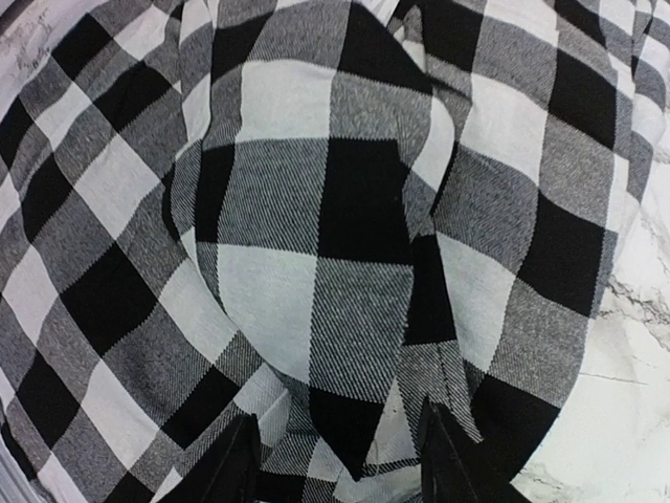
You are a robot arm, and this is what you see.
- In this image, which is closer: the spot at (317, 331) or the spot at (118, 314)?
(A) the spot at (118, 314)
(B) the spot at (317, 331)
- B
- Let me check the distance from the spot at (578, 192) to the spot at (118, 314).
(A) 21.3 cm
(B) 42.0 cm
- A
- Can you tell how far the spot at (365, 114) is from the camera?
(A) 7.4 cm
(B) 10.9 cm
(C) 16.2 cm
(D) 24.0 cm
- B
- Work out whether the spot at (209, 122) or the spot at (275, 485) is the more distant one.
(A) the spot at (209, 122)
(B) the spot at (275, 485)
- A
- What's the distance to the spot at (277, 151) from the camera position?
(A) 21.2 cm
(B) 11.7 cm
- B
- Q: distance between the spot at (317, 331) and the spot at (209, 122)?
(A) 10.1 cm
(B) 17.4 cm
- A
